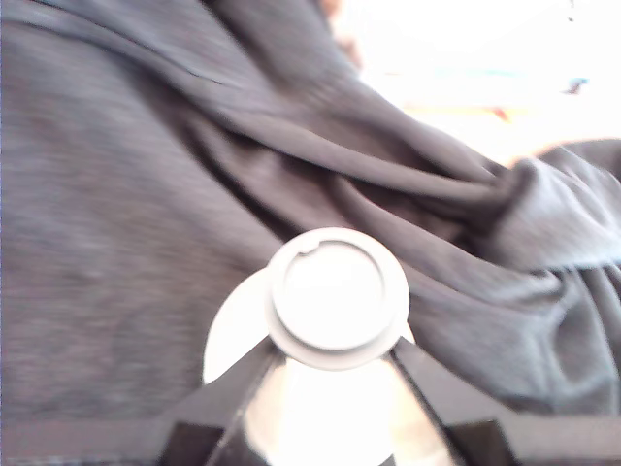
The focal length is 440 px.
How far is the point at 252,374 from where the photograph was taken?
0.097 m

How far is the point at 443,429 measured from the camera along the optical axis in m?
0.076

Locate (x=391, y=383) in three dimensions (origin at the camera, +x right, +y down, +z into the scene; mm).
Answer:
(19, 37, 107)

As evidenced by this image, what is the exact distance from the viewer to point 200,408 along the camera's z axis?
0.083 metres

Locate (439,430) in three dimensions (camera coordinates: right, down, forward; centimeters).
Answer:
(2.2, 3.5, 7.8)

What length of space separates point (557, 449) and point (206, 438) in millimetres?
49

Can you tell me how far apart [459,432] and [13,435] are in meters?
0.064

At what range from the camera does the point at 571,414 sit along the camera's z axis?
0.862 ft

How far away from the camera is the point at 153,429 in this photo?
0.189 feet

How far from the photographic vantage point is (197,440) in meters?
0.065

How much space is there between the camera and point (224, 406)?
0.084 m

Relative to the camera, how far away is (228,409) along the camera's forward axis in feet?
0.272

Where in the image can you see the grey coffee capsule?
(337, 296)

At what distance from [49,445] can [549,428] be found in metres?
0.062
